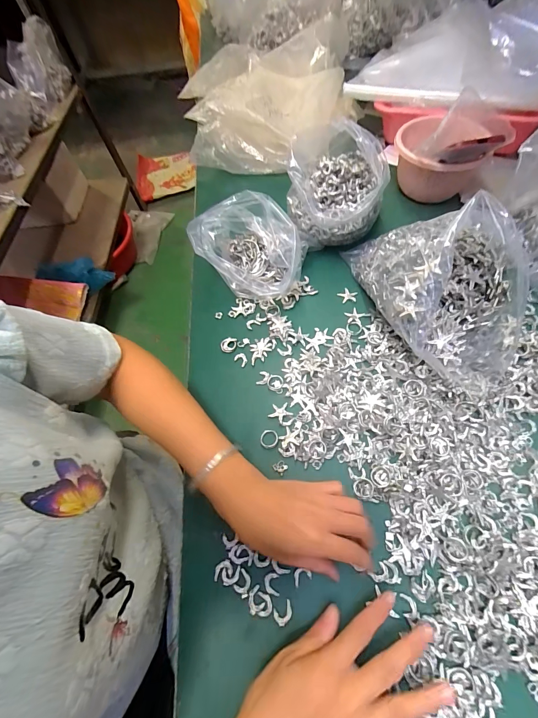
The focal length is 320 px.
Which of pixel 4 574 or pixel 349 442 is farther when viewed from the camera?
pixel 349 442

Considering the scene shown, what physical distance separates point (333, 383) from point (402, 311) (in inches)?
4.59

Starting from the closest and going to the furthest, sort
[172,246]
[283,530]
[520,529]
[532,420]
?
[283,530]
[520,529]
[532,420]
[172,246]

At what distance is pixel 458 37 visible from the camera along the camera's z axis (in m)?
0.555

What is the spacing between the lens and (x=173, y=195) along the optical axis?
5.505ft

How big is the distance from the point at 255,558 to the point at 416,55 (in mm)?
865

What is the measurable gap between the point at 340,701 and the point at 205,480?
186 millimetres

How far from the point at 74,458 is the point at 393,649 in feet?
0.919

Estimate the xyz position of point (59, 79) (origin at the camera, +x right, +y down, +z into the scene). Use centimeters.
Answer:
(-72.3, -96.8, 109.8)

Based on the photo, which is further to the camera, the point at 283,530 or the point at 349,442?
the point at 349,442

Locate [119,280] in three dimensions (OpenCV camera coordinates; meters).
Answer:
(-0.644, -0.341, 1.396)

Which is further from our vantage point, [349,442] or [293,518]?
[349,442]

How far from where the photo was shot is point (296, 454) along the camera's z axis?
1.201 ft

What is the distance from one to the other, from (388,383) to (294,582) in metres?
0.235

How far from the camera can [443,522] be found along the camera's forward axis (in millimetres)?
317

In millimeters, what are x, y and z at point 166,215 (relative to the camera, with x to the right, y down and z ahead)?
(-529, -743, 1643)

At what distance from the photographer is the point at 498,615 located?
28.1cm

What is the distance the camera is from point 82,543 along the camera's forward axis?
0.200 metres

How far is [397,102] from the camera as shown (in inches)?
21.68

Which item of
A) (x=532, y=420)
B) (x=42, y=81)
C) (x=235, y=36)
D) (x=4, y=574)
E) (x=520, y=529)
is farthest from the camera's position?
(x=42, y=81)

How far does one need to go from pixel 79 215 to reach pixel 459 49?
1.471m

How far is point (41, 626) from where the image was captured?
17.1 centimetres

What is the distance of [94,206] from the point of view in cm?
147.0
